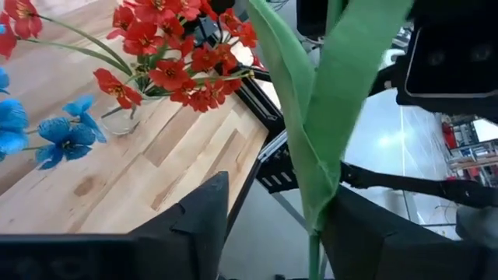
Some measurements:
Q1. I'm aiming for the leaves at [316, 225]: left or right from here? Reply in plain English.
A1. Relative to the gripper, the leaves at [316, 225] is on the right.

